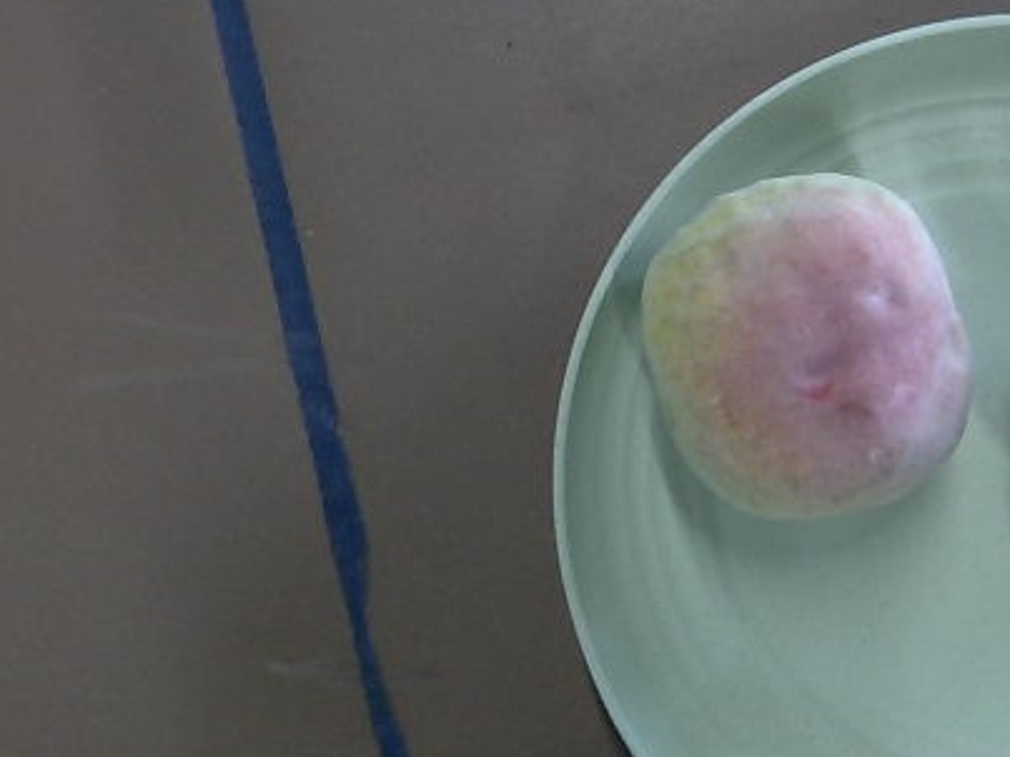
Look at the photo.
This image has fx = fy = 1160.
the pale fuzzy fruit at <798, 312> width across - 6.5 cm.
